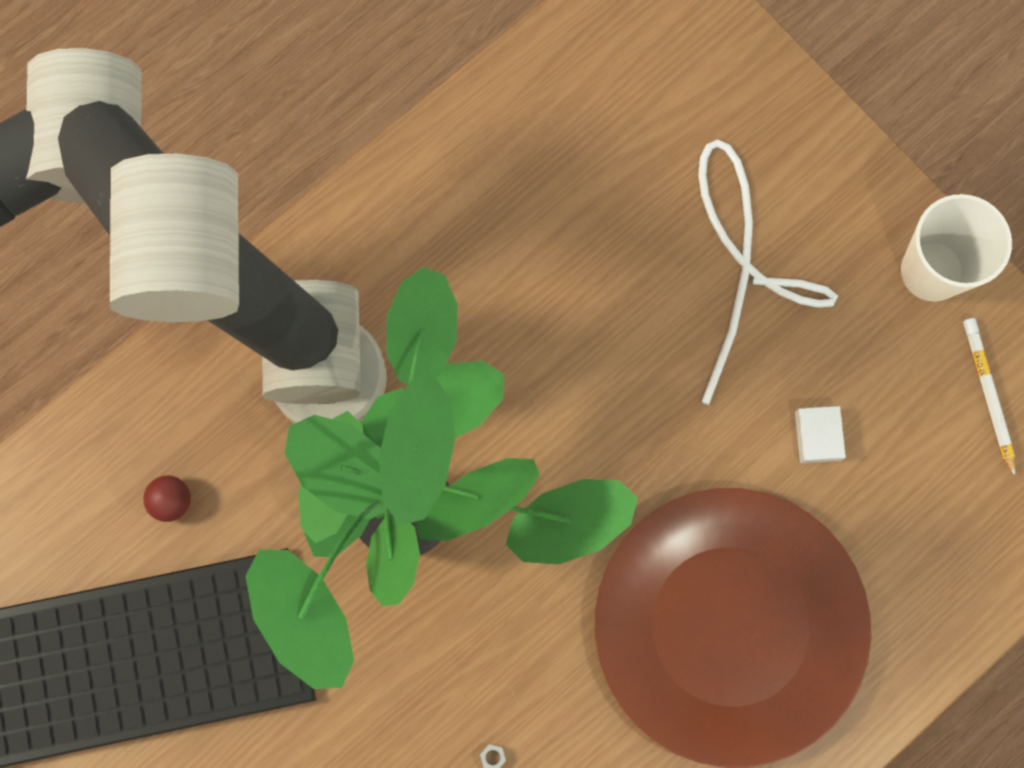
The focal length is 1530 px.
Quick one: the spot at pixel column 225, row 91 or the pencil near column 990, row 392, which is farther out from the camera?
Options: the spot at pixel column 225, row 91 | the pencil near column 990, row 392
the spot at pixel column 225, row 91
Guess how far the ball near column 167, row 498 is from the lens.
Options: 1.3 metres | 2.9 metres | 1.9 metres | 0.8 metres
1.3 metres
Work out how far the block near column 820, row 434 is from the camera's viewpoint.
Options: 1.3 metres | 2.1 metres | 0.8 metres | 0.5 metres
1.3 metres
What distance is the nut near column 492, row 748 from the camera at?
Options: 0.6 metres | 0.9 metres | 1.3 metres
1.3 metres
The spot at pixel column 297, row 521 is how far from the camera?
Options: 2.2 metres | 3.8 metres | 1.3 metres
1.3 metres
